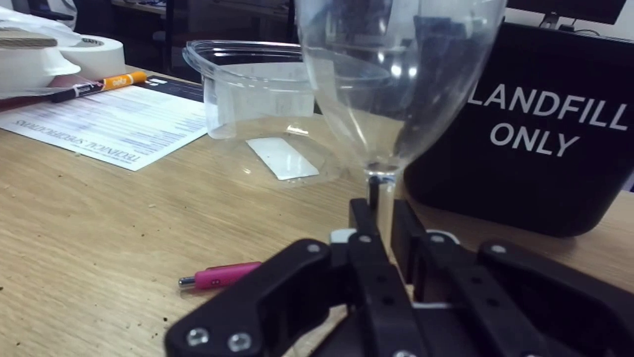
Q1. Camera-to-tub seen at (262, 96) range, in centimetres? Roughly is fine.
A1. approximately 30 cm

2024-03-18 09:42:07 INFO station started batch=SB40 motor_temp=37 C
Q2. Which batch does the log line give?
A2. The log line gives batch SB40.

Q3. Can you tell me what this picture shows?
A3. It shows a black gripper holding a clear stemmed cup over a wooden table, with a pink pen, a clear plastic container, printed paper, an orange and black marker and a black bin labelled "LANDFILL ONLY" around it.

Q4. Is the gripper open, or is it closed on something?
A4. Closed on a clear stem

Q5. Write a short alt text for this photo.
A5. A black robot gripper holds a clear plastic goblet by its stem above a wooden desk with a black landfill bin behind.

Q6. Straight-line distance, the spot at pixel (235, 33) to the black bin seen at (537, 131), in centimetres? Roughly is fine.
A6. approximately 153 cm

